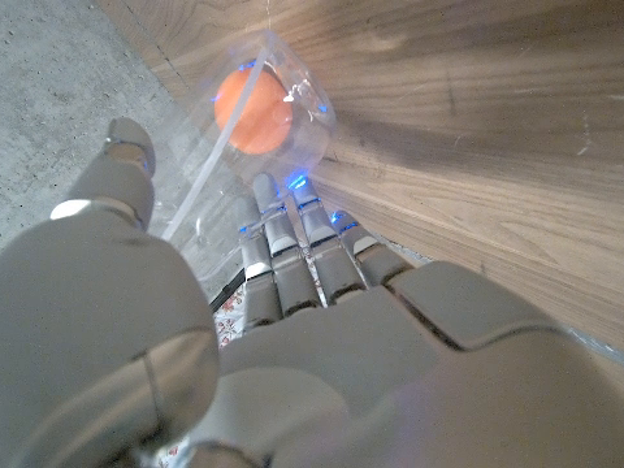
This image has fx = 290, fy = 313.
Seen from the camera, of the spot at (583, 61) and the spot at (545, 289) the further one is the spot at (545, 289).
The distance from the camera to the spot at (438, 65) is 15.5 cm.
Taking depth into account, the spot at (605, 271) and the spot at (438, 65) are 14.1 cm apart.
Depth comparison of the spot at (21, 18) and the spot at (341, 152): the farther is the spot at (21, 18).
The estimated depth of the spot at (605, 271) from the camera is 17.4 cm.
